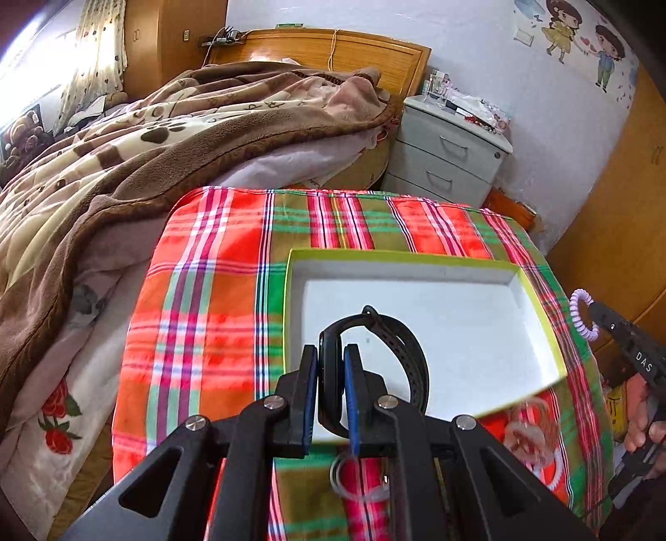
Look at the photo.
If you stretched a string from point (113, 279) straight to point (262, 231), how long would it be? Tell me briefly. I get 26.2 centimetres.
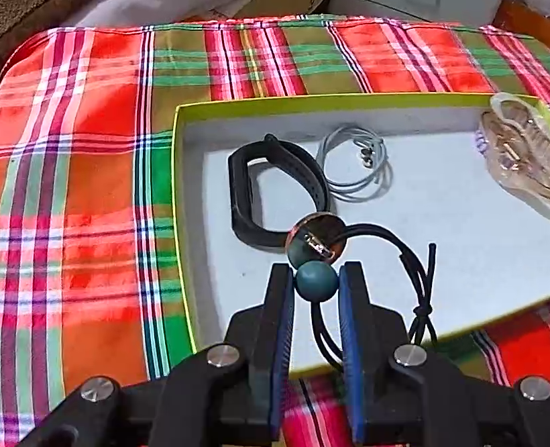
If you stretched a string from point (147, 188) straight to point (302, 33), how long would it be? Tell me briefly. I get 19.6 centimetres.
